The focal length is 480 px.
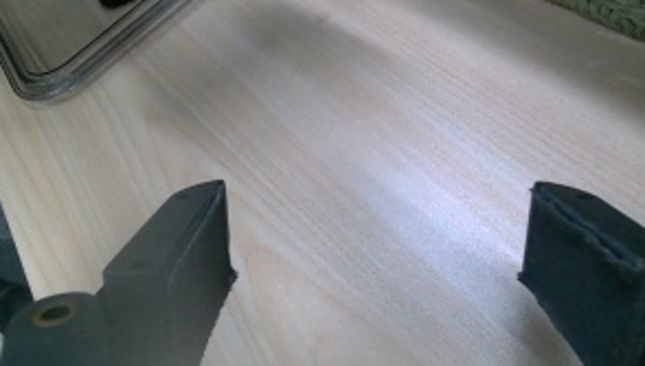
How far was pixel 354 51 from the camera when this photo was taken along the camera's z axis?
0.585 ft

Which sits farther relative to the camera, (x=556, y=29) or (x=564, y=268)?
(x=556, y=29)

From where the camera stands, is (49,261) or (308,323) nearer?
(308,323)

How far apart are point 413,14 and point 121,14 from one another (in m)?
0.153

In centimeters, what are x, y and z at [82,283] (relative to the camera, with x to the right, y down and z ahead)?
(-8.5, 3.6, 17.0)

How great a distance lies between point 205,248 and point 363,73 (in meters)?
0.107

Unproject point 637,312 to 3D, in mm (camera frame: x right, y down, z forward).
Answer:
(43, 18, 63)

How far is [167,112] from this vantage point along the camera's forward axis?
0.198 metres

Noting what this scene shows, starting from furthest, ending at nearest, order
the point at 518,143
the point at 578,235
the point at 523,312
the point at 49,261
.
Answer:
1. the point at 49,261
2. the point at 518,143
3. the point at 523,312
4. the point at 578,235

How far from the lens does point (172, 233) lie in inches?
3.07

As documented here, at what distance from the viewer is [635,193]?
121 mm

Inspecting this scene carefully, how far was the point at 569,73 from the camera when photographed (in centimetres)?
14.3

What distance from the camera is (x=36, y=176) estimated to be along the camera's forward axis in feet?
0.678

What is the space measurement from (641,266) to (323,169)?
106 millimetres

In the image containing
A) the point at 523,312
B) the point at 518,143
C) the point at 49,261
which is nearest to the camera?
the point at 523,312

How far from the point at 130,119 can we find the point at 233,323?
10.7cm

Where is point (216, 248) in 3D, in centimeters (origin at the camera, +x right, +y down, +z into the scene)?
(-2.0, 1.2, 9.1)

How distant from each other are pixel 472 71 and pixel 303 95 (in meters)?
0.060

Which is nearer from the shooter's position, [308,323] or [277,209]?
[308,323]

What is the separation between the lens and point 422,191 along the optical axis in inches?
5.58

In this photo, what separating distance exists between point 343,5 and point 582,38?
90mm

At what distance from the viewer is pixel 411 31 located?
17.3 cm

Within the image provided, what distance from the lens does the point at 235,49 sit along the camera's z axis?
0.663 feet
